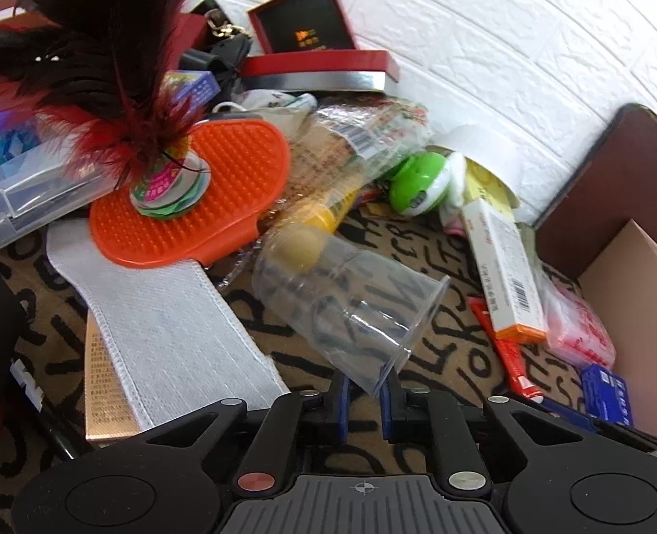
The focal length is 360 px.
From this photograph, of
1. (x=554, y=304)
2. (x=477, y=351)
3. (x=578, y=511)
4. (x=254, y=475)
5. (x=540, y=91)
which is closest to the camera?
(x=578, y=511)

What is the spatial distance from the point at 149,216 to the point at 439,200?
8.67 inches

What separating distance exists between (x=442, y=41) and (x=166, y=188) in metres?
0.333

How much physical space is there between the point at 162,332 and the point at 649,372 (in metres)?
0.381

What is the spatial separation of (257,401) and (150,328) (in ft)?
0.173

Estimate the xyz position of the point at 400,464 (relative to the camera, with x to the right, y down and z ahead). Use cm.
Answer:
(3.4, 9.6, 15.3)

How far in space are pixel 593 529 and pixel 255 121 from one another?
224mm

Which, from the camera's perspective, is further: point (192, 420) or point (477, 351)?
point (477, 351)

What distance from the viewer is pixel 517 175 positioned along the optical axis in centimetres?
31.4

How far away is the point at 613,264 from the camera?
0.344 meters

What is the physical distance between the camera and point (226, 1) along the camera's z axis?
0.341m

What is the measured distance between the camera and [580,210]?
360 mm

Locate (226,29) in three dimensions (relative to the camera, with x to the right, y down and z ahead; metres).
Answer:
(-0.101, -0.226, 0.278)

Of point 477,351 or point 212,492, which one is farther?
point 477,351

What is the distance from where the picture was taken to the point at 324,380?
0.174 m

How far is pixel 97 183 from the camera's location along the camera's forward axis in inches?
5.91

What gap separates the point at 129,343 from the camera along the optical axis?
0.402ft

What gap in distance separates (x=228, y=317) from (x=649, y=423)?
0.342 meters

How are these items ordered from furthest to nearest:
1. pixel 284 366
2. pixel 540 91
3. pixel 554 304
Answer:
pixel 540 91 → pixel 554 304 → pixel 284 366

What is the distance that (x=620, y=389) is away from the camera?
237mm

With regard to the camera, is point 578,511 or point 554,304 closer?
point 578,511

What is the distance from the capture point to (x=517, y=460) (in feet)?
0.202

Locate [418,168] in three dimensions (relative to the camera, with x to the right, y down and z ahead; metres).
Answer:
(0.070, -0.079, 0.273)
